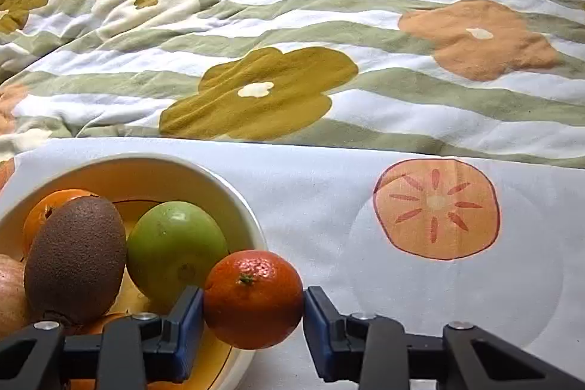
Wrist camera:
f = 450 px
Prompt: is the tangerine seen at (251,291) thinner than 1 centimetre across
True or false?
Response: false

Prompt: Is the kiwi nearer to the camera than the tangerine seen at (251,291), or the other way round? Reply in plain English.
Response: Should be the tangerine.

Prompt: From the camera, how far is the green fruit seen at (175,245)? Reply in plain English.
Response: I'd say 20.9 centimetres.

